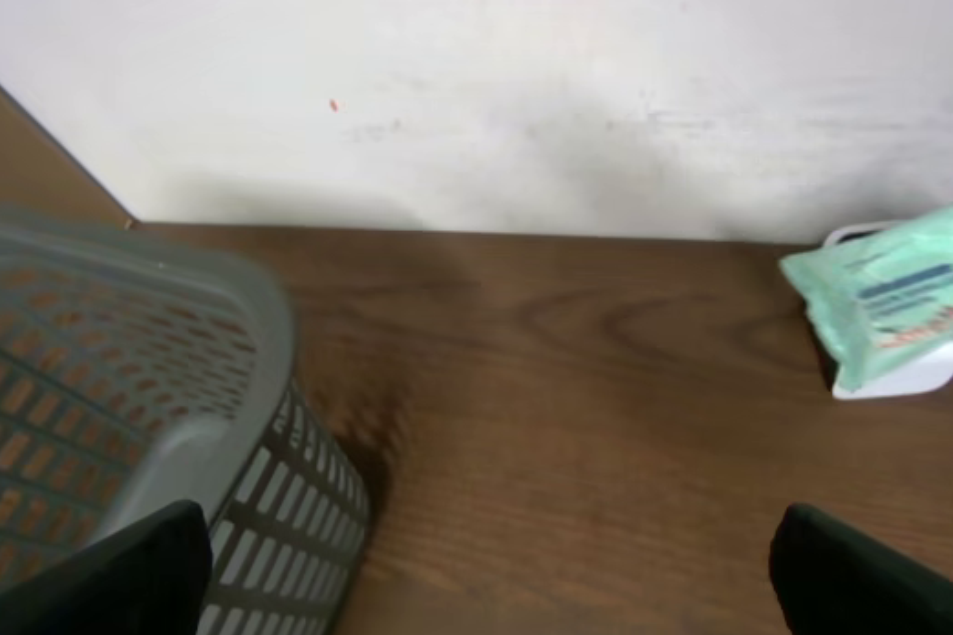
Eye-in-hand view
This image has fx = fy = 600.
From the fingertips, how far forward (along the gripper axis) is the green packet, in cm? 22.9 cm
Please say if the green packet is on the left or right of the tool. Right
